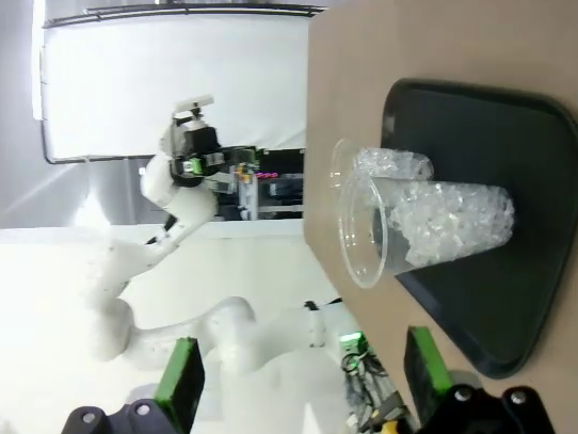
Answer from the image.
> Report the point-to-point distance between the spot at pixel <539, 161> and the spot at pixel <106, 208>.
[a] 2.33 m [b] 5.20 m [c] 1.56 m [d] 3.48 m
[b] 5.20 m
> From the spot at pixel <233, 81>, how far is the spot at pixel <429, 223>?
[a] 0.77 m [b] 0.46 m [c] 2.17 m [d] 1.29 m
[c] 2.17 m
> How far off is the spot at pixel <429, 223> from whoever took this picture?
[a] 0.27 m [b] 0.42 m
[a] 0.27 m
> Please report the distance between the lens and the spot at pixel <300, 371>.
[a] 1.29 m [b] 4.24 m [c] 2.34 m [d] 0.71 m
[c] 2.34 m
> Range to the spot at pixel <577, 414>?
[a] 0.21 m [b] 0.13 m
[a] 0.21 m
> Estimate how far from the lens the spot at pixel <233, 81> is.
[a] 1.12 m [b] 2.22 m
[b] 2.22 m
